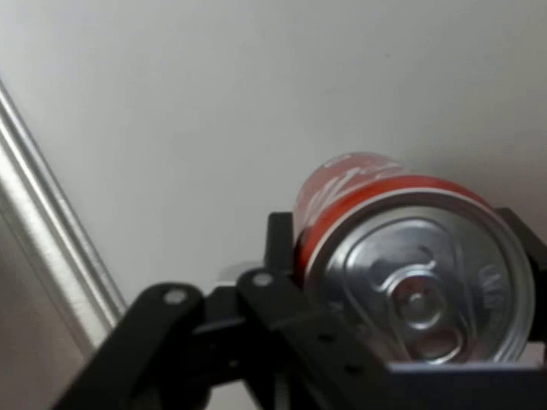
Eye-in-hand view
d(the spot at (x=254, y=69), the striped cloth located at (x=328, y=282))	no striped cloth in view
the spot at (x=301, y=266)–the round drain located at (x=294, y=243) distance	can't see any round drain
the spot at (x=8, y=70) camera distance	27 cm
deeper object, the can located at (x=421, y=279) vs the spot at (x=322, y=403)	the can located at (x=421, y=279)
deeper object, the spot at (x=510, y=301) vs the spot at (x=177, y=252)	the spot at (x=177, y=252)
